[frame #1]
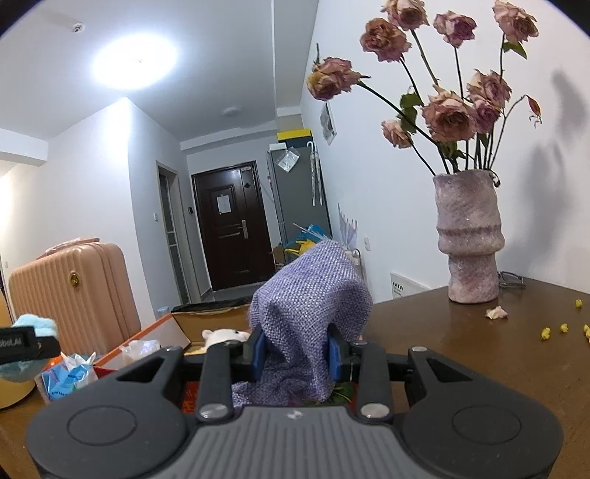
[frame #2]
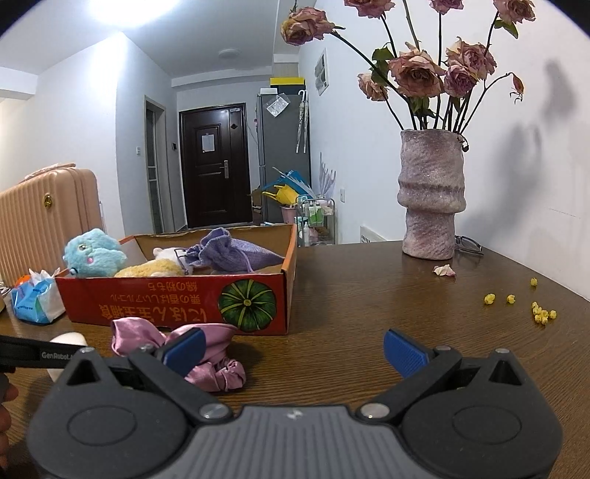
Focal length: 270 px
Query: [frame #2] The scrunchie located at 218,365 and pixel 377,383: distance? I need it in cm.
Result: It comes to 13.3 cm.
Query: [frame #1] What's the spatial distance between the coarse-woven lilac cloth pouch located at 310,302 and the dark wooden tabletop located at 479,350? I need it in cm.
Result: I'd say 30.4 cm.
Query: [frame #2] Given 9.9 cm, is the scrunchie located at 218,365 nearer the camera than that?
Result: No
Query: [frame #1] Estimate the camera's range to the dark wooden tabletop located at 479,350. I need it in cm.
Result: Approximately 28.9 cm.
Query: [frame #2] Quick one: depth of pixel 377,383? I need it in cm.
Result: Close to 20.7 cm.
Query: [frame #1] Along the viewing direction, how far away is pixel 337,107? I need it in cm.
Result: Its depth is about 174.1 cm.
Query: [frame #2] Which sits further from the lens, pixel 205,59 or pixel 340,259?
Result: Pixel 205,59 sits farther back.
